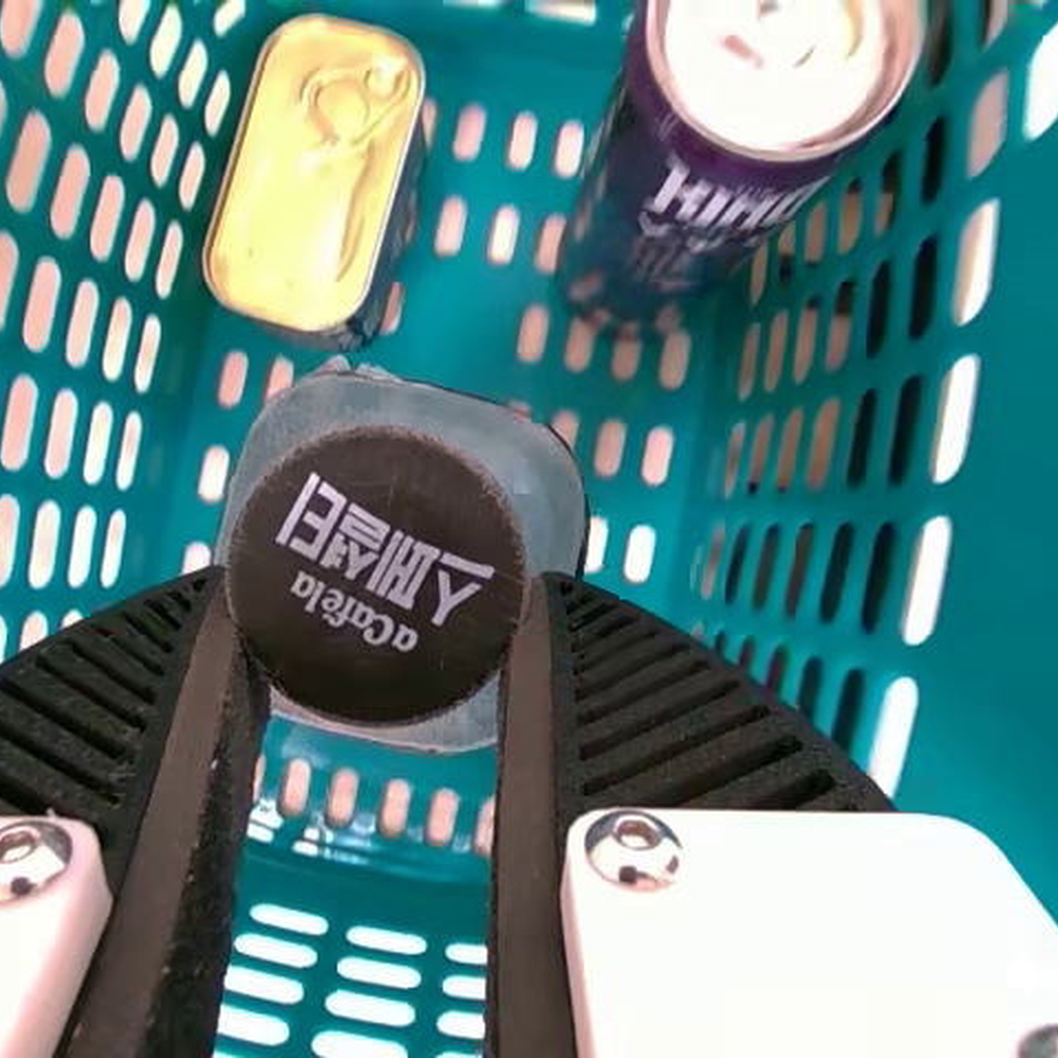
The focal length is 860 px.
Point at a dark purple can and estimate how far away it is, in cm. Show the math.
Position in the image: (686, 199)
Edge pixels: (610, 109), (830, 178)
Size in the image = sqrt((830 - 610)^2 + (178 - 109)^2) = 231 px
Actual size: about 5.0 cm
Distance from the camera = focal length * actual size / size in the image = 860 * 5.0 / 231 = 18.6 cm
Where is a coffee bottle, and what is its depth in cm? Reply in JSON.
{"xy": [380, 578], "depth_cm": 10.9}
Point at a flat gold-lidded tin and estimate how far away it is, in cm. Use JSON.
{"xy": [316, 177], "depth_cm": 27.9}
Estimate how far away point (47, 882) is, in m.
0.064
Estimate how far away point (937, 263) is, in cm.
19.0
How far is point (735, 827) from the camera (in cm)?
6.9
